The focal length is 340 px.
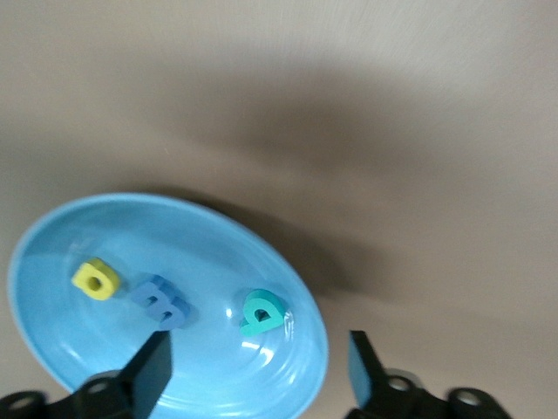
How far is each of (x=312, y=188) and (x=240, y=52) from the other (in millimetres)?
75

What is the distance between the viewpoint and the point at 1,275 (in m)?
0.236

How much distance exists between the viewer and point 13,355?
0.274 meters

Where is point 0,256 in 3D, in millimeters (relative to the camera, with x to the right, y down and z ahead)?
(-192, 29, 229)

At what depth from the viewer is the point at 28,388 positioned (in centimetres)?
29.0

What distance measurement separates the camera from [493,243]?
18.2cm

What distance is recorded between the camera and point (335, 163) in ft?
0.572

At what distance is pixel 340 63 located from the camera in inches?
6.07

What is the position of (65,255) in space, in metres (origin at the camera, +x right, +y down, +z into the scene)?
(-0.134, 0.026, 0.207)

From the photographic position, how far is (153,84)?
16.8cm

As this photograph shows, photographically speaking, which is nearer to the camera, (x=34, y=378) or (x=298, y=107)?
(x=298, y=107)

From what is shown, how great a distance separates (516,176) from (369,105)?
82 millimetres

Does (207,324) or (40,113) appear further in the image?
(207,324)

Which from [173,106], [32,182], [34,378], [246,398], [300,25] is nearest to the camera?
[300,25]

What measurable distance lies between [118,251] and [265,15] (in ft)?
0.520

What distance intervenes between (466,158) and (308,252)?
0.096 metres

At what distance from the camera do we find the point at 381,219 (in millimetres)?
184

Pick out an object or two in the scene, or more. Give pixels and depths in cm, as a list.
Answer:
- yellow letter (95, 279): 22.0 cm
- blue plate (88, 236): 20.2 cm
- teal letter (261, 312): 21.3 cm
